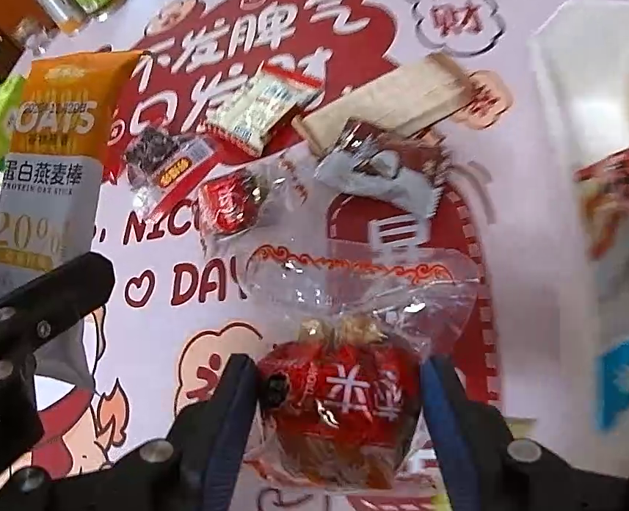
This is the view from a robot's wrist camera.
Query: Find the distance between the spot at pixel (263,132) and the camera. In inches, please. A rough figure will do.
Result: 13in from the camera.
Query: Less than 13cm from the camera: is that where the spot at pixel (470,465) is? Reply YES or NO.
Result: YES
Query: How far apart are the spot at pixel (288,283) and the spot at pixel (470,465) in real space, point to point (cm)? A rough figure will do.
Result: Roughly 7cm.
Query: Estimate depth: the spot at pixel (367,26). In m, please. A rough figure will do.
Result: 0.37m or so.
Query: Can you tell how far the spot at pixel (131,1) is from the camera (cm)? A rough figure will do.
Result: Close to 57cm.
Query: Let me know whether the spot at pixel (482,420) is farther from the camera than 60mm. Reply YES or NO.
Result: YES
